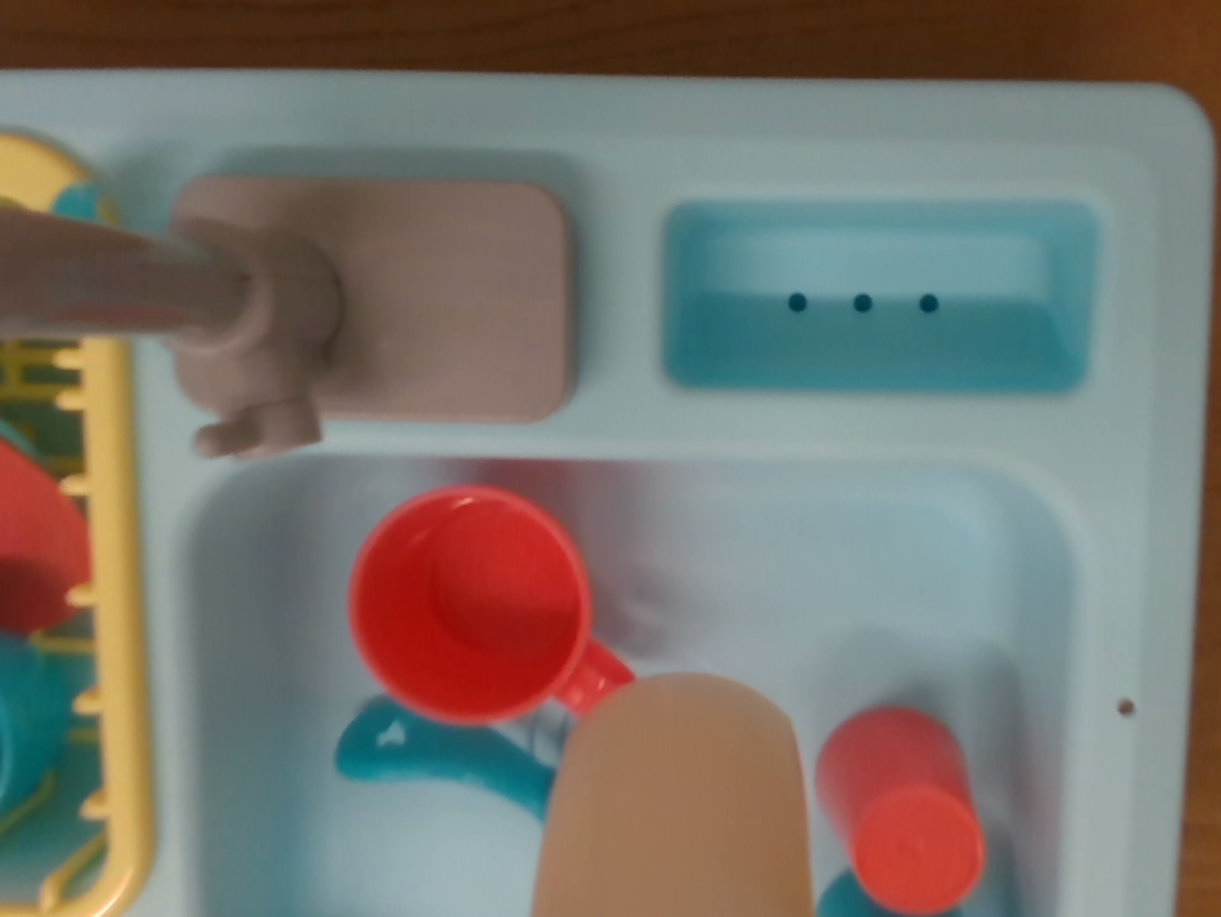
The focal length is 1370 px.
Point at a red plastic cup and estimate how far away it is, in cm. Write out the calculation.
Location: (895, 794)
Edge pixels: (843, 842), (968, 779)
Size in the image = √((968 - 843)² + (842 - 779)²) = 140 px
True size ≈ 3.5 cm
Distance from the camera = focal length · true size / size in the image = 1370 · 3.5 / 140 = 34.2 cm
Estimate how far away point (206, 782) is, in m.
0.329
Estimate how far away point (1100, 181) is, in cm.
29.3
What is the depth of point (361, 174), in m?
0.294
